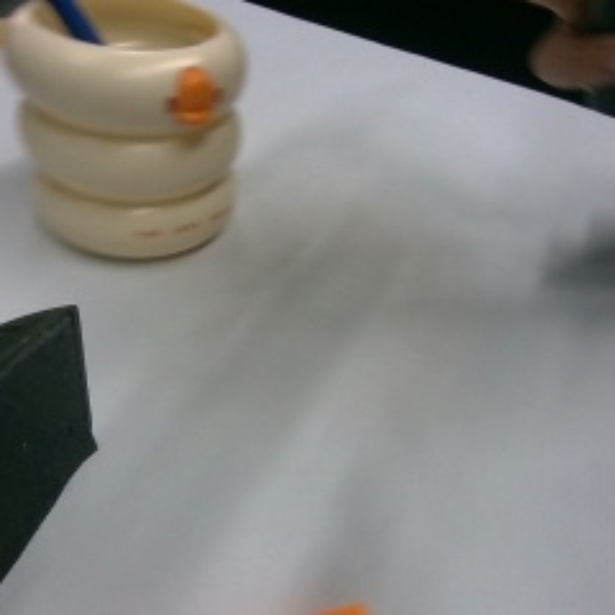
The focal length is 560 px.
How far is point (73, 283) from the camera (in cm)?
25.6
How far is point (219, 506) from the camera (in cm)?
18.9
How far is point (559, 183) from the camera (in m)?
0.41
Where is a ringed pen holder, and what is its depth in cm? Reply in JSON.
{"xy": [129, 121], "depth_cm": 21.9}
